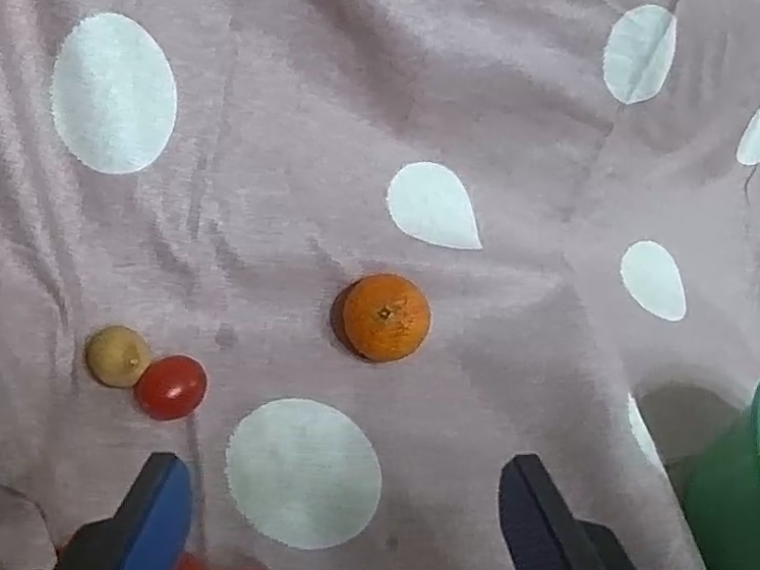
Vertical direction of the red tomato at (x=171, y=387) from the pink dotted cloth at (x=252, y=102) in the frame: down
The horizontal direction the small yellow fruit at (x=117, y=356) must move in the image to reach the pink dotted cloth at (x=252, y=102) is right.
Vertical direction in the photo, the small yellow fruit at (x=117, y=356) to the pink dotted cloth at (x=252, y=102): up.
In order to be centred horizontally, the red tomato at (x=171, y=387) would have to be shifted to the right.
